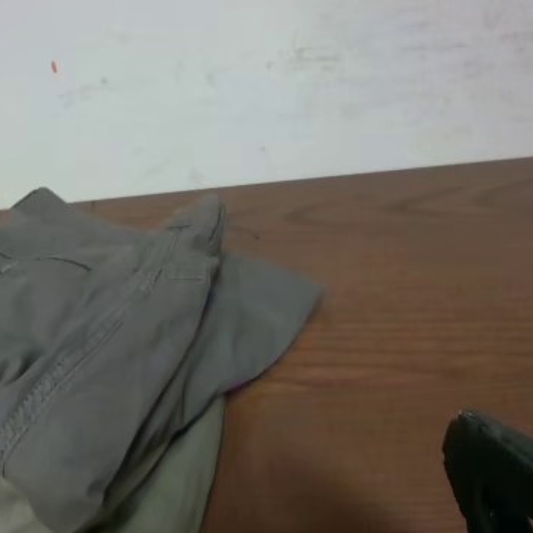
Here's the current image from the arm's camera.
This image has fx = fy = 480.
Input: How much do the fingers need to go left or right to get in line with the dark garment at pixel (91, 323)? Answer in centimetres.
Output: left by 7.2 centimetres
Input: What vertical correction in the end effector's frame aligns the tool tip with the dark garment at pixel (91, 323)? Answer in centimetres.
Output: down by 7.4 centimetres
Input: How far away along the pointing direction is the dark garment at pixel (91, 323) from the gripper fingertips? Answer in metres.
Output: 0.155 metres
